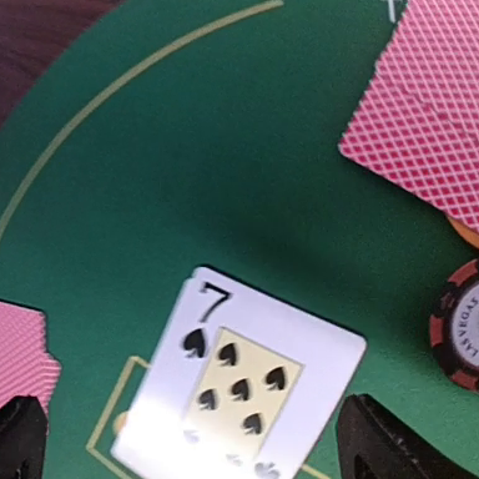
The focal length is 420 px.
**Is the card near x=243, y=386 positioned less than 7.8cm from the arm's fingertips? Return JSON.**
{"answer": true}

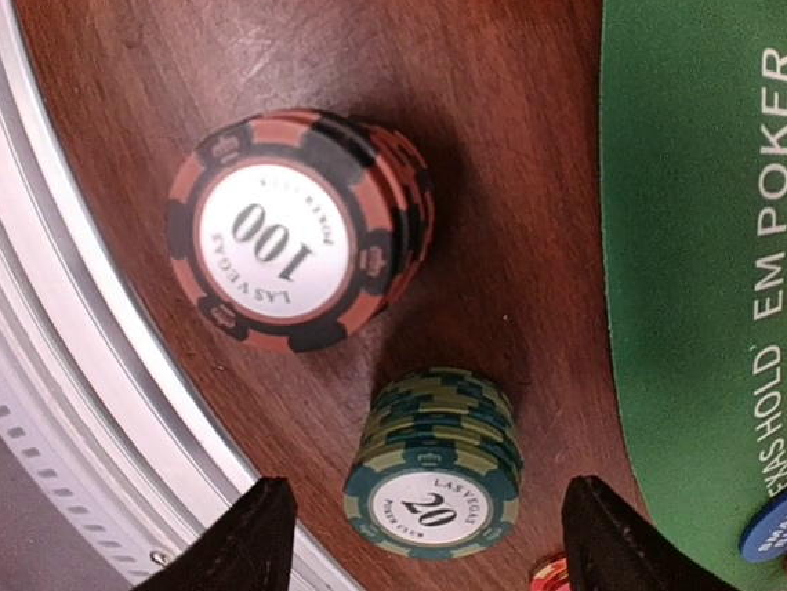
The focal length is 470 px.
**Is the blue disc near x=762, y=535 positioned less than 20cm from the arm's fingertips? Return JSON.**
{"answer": true}

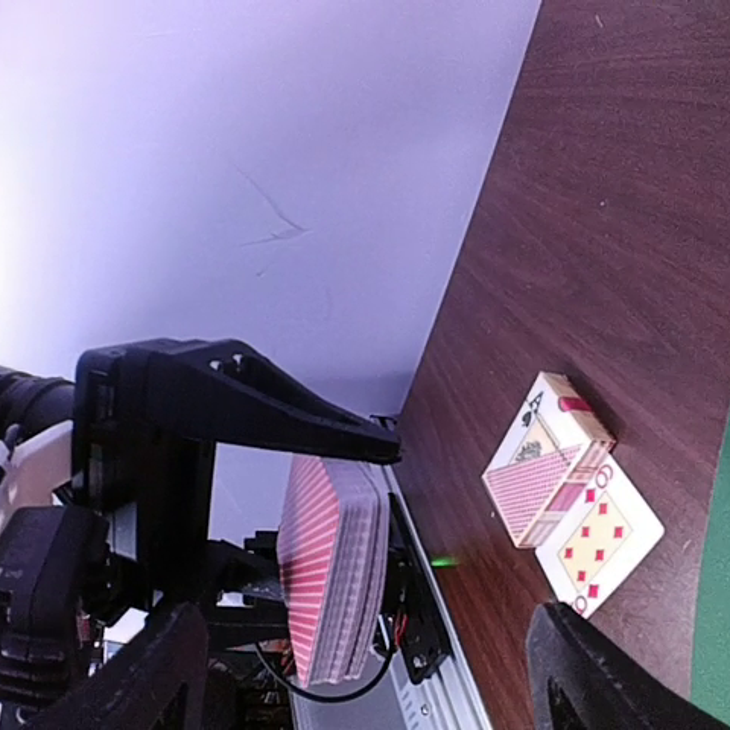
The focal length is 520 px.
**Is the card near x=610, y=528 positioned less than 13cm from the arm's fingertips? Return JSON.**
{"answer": false}

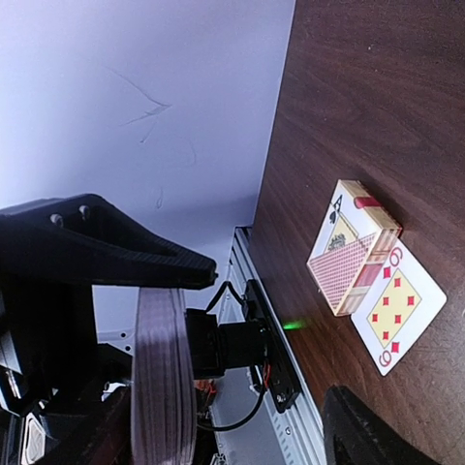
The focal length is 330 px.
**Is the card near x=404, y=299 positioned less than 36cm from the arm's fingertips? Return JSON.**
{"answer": true}

